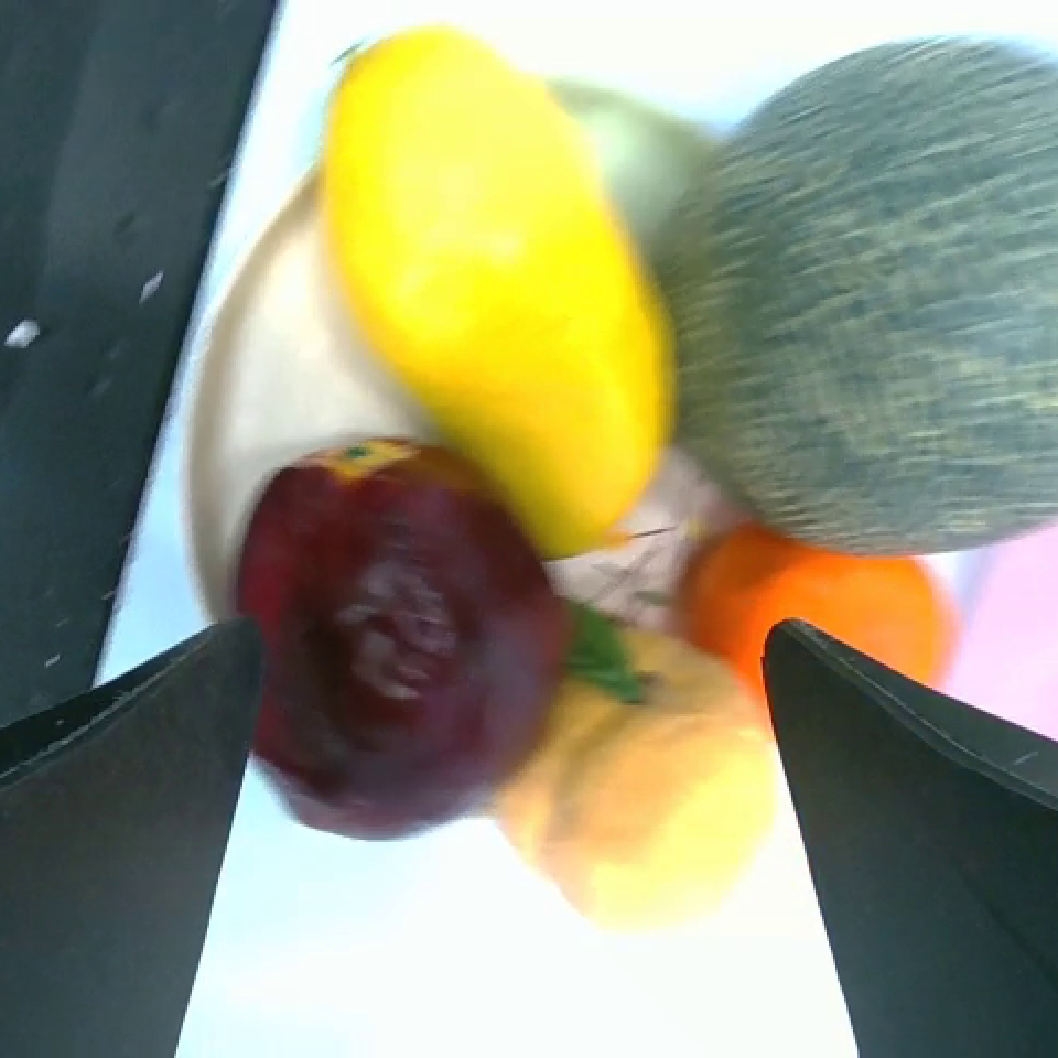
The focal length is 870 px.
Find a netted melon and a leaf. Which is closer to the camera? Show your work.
Netted melon: at (929, 270), depth ~ 15.9 cm
Leaf: at (600, 660), depth ~ 22.0 cm
Depths: 15.9 < 22.0
Closer: netted melon
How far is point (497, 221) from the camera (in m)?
0.171
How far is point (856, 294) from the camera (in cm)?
16.4
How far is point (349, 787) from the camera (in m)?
0.169
